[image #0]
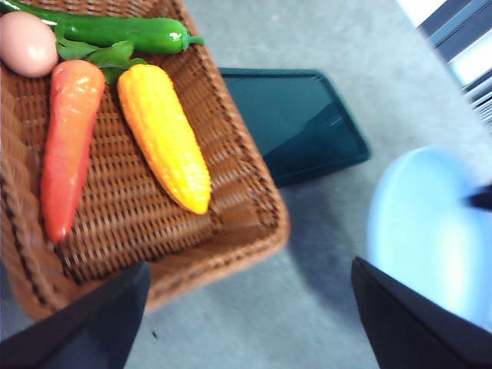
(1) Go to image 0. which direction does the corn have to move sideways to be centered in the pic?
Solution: Right
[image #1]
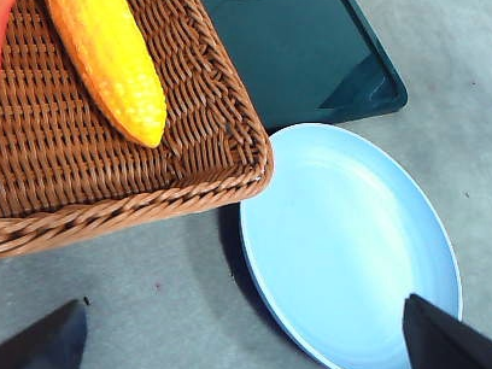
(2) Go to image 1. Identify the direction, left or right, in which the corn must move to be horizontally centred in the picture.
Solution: Right
